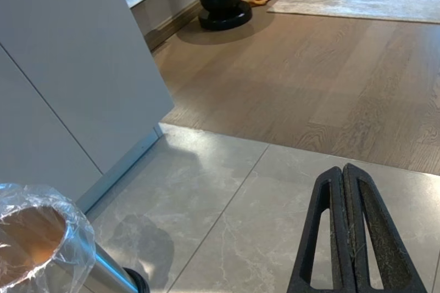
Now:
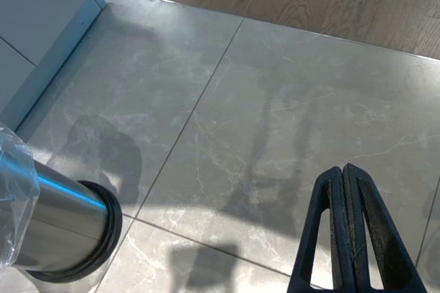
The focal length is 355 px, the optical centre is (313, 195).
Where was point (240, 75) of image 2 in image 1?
[264, 185]
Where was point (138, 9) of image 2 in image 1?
[187, 138]
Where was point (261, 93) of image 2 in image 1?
[281, 198]
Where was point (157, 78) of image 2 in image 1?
[196, 187]
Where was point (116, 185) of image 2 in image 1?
[149, 272]
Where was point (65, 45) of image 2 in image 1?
[127, 161]
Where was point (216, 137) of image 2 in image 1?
[240, 233]
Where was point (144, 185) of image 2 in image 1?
[173, 273]
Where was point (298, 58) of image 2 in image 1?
[313, 173]
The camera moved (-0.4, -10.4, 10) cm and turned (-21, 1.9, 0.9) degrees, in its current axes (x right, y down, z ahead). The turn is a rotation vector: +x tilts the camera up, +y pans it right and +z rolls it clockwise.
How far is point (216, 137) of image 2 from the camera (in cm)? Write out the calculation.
In image 1: (240, 233)
Lens distortion: small
Corrected for the turn = (240, 233) rotated by (21, -1.9, -0.9) degrees = (225, 102)
Shift in y = 102 - 137 = -35 px
Pixels from centre = 102 - 195 = -93 px
Depth = (focal length · move down - pixels from centre · move ahead) / shift = (355 · (-10.4) - (-93) · 10) / (-35) = (-3692 - (-930)) / (-35) = -2762 / (-35) = 78.9 cm
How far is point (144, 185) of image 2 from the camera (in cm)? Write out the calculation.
In image 1: (173, 273)
Lens distortion: small
Corrected for the turn = (173, 273) rotated by (21, -1.9, -0.9) degrees = (161, 144)
Shift in y = 144 - 185 = -41 px
Pixels from centre = 144 - 195 = -51 px
Depth = (focal length · move down - pixels from centre · move ahead) / shift = (355 · (-10.4) - (-51) · 10) / (-41) = (-3692 - (-510)) / (-41) = -3182 / (-41) = 77.6 cm
